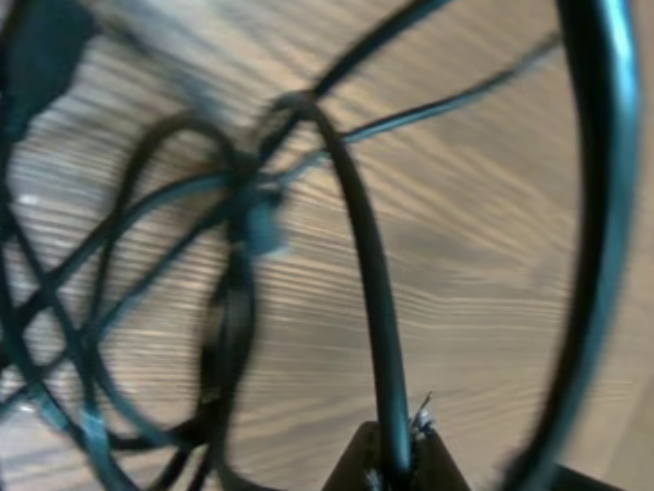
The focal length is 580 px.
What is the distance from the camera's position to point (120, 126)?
20.8 cm

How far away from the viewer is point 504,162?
1.184 feet

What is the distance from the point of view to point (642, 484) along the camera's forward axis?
2.719ft

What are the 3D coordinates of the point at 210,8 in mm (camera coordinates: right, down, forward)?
(-40, -83, 210)

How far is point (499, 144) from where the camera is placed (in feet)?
1.150

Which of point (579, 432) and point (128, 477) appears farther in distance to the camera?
point (579, 432)

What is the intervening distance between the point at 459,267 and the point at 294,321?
0.430ft

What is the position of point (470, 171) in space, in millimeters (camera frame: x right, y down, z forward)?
(86, -45, 342)

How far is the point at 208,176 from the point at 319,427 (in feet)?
0.580

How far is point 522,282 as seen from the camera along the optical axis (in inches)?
17.34

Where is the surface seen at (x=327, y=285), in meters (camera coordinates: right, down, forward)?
(0.001, 0.021, 0.302)

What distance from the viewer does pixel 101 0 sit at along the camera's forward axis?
0.189 m

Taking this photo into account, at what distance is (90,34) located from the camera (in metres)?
0.191

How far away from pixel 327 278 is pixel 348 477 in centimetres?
22.8

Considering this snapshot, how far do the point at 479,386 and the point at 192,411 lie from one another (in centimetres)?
26.1

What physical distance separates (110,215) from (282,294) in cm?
9.3

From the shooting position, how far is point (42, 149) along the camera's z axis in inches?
7.73

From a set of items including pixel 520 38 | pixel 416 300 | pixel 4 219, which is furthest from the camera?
pixel 416 300

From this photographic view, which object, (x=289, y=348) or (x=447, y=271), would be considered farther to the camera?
(x=447, y=271)

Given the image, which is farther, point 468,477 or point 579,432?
point 579,432

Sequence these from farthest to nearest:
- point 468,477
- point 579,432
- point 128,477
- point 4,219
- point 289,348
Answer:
point 579,432 → point 468,477 → point 289,348 → point 128,477 → point 4,219

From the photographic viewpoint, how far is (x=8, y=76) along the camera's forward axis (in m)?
0.179

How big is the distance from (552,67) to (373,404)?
24.4 centimetres
